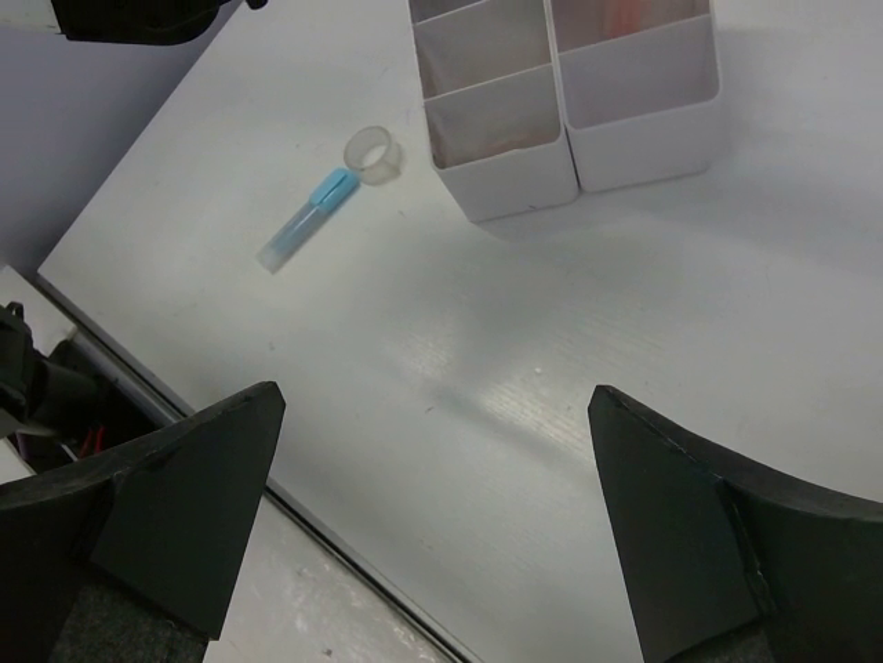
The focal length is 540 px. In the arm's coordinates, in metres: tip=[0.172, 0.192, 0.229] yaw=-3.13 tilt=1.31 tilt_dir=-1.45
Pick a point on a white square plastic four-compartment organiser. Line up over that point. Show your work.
White square plastic four-compartment organiser: at (553, 97)
Where the gripper would land: (579, 493)
Offset right in the picture ~ 0.018 m (measured parallel to the ground, though from here the point appears left of the landing spot)
Offset up in the picture ~ 0.251 m
Picture right, in the arm's axes = (cos(yaw), sin(yaw)) = (cos(-3.13), sin(-3.13)) = (-1.000, -0.012)
Picture up, in the arm's axes = (-sin(yaw), cos(yaw)) = (0.012, -1.000)
Move = offset right * picture right + offset up * picture up = 0.018 * (-1.000, -0.012) + 0.251 * (0.012, -1.000) = (-0.015, -0.251) m
Target = tip + move = (0.172, 0.192) + (-0.015, -0.251) = (0.157, -0.059) m
Distance to move = sqrt((-0.015)**2 + (-0.251)**2) = 0.251 m
Already lined up (within 0.02 m)? 0.251 >= 0.02, so no
